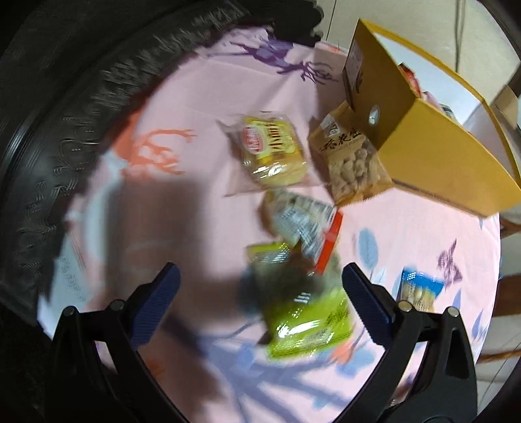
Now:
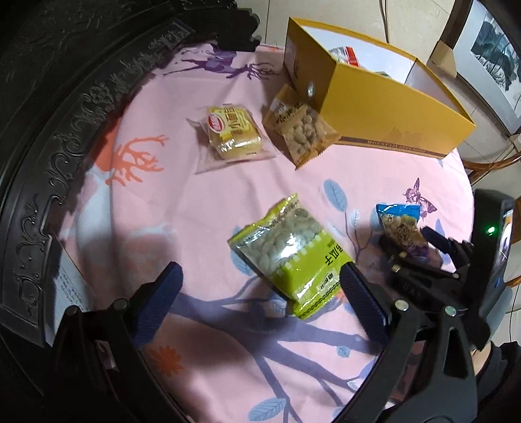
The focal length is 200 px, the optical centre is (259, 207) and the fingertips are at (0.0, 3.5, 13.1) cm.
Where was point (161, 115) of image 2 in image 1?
[194, 104]
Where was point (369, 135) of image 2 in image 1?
[423, 185]
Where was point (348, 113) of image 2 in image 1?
[410, 157]
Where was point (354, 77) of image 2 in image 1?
[429, 119]
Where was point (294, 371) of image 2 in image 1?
[269, 411]
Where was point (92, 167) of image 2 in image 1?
[109, 151]
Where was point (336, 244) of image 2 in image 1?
[346, 306]
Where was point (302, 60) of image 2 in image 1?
[368, 74]
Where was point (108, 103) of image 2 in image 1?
[133, 85]
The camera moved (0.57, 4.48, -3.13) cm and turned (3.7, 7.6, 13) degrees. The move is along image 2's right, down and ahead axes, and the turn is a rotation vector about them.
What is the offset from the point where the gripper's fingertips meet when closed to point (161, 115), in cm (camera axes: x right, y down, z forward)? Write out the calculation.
In image 1: (194, 104)
Lens distortion: too large to triangulate
Depth by eye ~ 25.9 cm
Right of the camera ~ -15.2 cm
Down from the camera ~ -14.3 cm
Offset = (right, down, depth) - fingertips = (-15.2, -14.3, 25.9) - (0.0, 3.5, 13.1) = (-15.2, -17.8, 12.8) cm
Would closing now pinch that exact spot? no
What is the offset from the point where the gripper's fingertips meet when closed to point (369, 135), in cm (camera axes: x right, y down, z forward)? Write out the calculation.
In image 1: (423, 185)
Lens distortion: large, but it mostly cancels out here
Corrected for the turn = (423, 185) rotated by (-3.7, -7.6, -13) degrees = (375, 169)
Shift in y = 169 - 135 = 34 px
Pixels from centre = 169 - 207 = -38 px
Depth = (focal length * move down - pixels from centre * move ahead) / shift = (200 * 4.48 - (-38) * (-3.13)) / 34 = (896 - 118.94) / 34 = 777.06 / 34 = 22.9 cm
Right of the camera ~ 14.9 cm
Down from the camera ~ -9.7 cm
Offset = (right, down, depth) - fingertips = (14.9, -9.7, 22.9) - (0.0, 3.5, 13.1) = (14.9, -13.2, 9.8) cm
Would closing now pinch that exact spot? no
